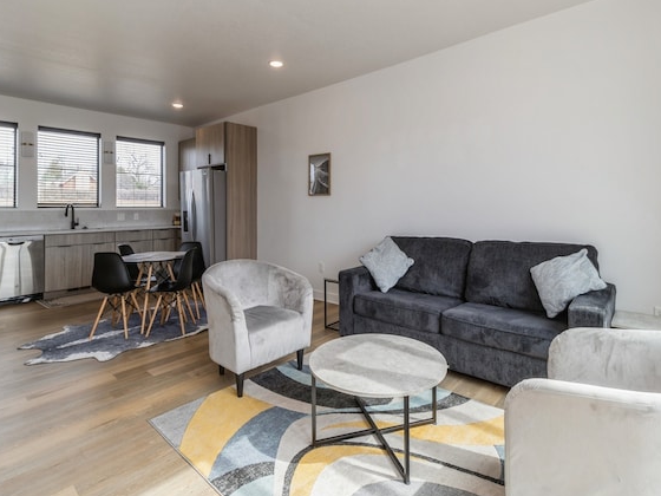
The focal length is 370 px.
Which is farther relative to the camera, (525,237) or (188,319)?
(188,319)

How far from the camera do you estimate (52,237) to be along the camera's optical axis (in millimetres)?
5099

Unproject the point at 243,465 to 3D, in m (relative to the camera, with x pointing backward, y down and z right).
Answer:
(-1.86, 1.05, -0.42)

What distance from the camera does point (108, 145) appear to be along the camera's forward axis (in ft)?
19.5

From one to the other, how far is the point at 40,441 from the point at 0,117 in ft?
15.9

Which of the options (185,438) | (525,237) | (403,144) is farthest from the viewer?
(403,144)

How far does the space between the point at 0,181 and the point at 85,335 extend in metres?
3.04

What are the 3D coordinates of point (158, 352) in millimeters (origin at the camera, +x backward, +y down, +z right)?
(-3288, 893, -1466)

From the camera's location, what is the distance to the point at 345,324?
11.1ft

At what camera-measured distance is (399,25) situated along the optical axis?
9.91 ft

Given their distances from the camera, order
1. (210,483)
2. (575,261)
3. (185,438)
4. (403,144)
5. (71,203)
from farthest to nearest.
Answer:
(71,203), (403,144), (575,261), (185,438), (210,483)

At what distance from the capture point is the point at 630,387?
1.53 m

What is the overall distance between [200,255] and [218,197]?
1478mm

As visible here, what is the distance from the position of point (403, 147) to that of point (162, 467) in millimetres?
3325

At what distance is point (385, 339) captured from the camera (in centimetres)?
228

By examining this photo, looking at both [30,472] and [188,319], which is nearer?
[30,472]

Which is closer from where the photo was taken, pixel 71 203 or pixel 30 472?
pixel 30 472

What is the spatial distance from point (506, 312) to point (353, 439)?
4.68ft

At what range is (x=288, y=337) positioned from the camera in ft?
8.94

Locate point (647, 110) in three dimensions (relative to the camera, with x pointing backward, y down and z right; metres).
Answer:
(-2.50, -0.95, 2.20)

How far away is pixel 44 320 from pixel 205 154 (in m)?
2.94

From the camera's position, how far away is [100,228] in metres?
5.89

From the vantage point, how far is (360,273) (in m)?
3.38
